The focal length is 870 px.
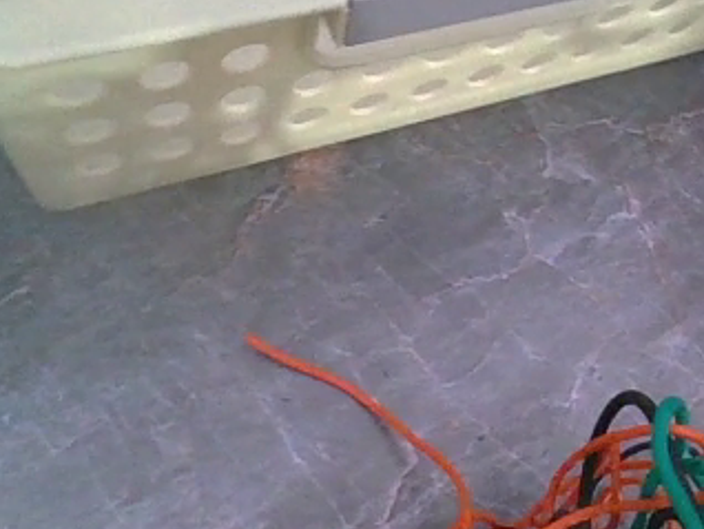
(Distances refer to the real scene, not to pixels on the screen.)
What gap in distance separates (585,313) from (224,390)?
8.9cm

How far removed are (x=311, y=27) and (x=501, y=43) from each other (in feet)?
0.178

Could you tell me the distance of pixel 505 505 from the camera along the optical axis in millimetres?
194

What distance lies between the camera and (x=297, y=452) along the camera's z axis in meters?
0.193

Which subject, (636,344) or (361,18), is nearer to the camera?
(361,18)

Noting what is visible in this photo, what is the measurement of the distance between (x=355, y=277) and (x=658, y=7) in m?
0.098

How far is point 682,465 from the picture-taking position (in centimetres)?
13.9

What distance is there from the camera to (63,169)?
18.2 centimetres

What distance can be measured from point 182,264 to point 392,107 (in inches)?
2.37

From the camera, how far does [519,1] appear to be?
0.151 metres

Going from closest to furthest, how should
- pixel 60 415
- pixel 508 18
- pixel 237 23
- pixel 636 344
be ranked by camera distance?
pixel 237 23
pixel 508 18
pixel 60 415
pixel 636 344

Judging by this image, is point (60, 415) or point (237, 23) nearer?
point (237, 23)

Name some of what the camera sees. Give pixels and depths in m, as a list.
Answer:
- grey-veined table (545, 271): 0.216 m

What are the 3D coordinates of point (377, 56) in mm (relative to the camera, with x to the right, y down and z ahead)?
(5, -40, 172)

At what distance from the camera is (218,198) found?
211mm

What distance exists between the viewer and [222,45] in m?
0.155

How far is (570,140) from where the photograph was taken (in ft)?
0.755

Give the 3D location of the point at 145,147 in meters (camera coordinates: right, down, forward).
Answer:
(-0.041, -0.024, 0.184)
